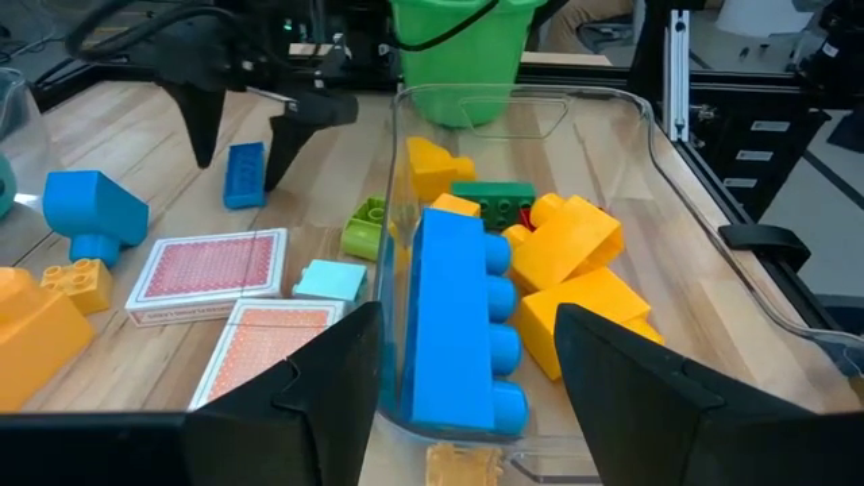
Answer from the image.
In the gripper's camera frame, the direction toward the orange brick at pixel (x=46, y=331) is down.
Out of the blue brick at pixel (x=95, y=213) and the small green brick at pixel (x=502, y=197), the TCP is closer to the small green brick.
Ignoring sideways offset, the orange brick at pixel (x=46, y=331) is ahead of the fingertips along the gripper's axis by 11.1 cm.
Measured left/right from the fingertips, the orange brick at pixel (x=46, y=331) sits 22.4 cm to the left.
Measured left/right from the fingertips, the yellow brick at pixel (x=78, y=278) sits 23.8 cm to the left.
